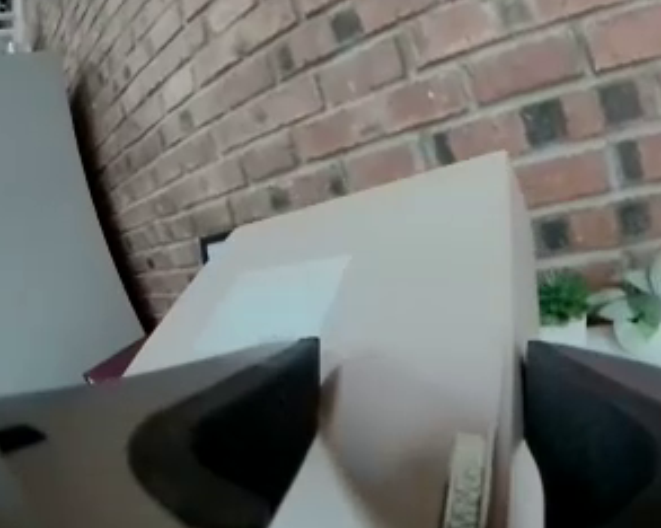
Could you check which is nearer to the camera, pixel column 468, row 62 or pixel column 339, row 231?
(A) pixel column 339, row 231
(B) pixel column 468, row 62

(A)

Say the depth of pixel column 188, row 125.
(A) 0.30 m
(B) 1.15 m
(C) 2.25 m
(D) 0.58 m

(D)

Does the camera see pixel column 287, row 310 from a shorter distance than pixel column 438, row 391?
(A) No
(B) Yes

(A)

